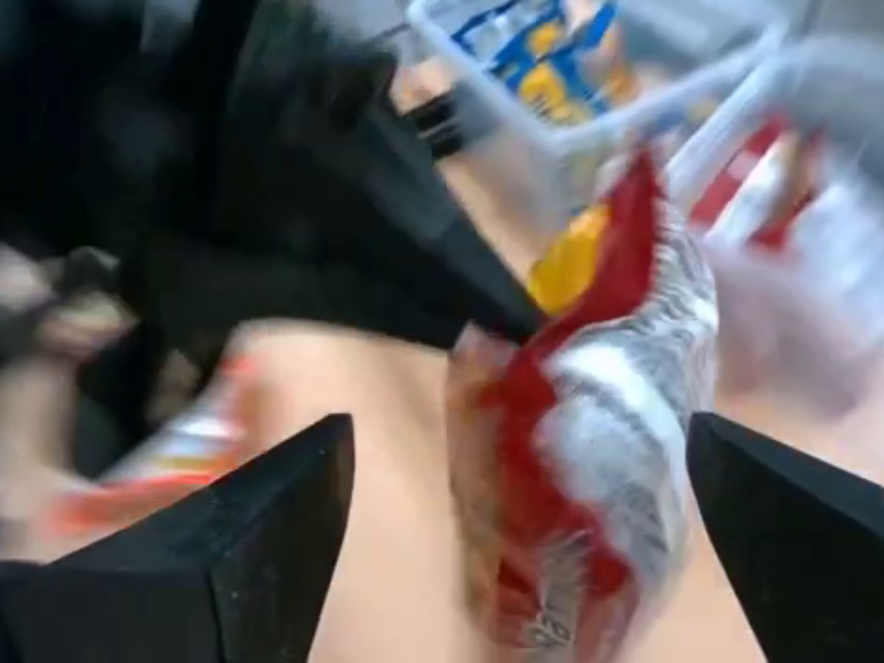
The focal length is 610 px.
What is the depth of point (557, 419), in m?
0.111
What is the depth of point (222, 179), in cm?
11.9
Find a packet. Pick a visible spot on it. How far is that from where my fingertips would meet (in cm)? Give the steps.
Where the fingertips would meet: pixel (532, 436), depth ≈ 10.9 cm
Packet: pixel (574, 405), depth ≈ 11.2 cm
Forward = object depth - fingertip depth = 11.2 - 10.9 = 0.3 cm
Right of the fingertips ≈ 0.8 cm
Down from the fingertips ≈ -0.5 cm
Straight-line distance = √(forward² + right² + down²) = √(0.3² + 0.8² + (-0.5)²) = 1.0 cm
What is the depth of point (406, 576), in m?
0.376
